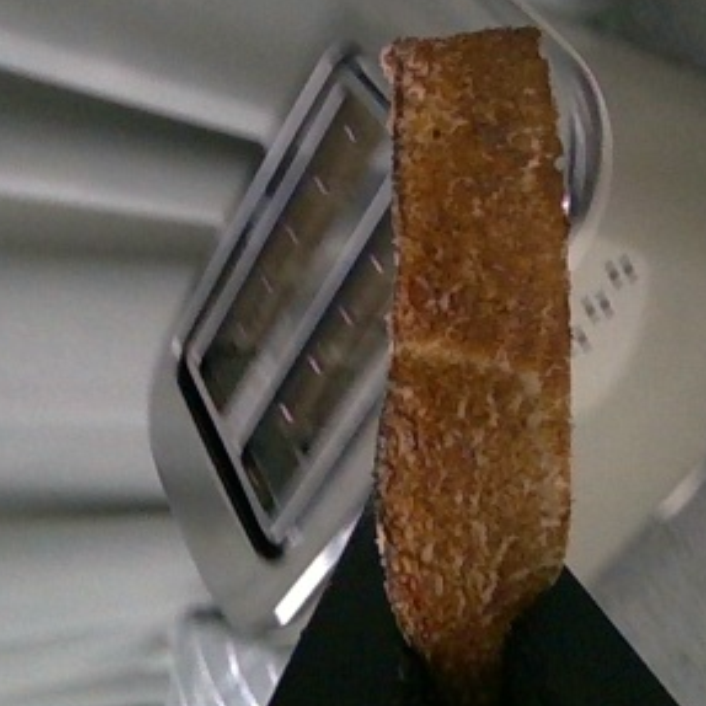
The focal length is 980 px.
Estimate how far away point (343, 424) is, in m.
0.339
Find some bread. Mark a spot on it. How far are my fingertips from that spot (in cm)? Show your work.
Where the fingertips would meet: at (402, 492), depth ≈ 10.0 cm
Bread: at (475, 426), depth ≈ 7.7 cm
Forward = object depth - fingertip depth = 7.7 - 10.0 = -2.3 cm
Right of the fingertips ≈ 0.4 cm
Down from the fingertips ≈ -1.0 cm
Straight-line distance = sqrt(forward^2 + right^2 + down^2) = sqrt((-2.3)^2 + 0.4^2 + (-1.0)^2) = 2.5 cm
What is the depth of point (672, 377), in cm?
34.9
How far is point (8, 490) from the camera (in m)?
0.576
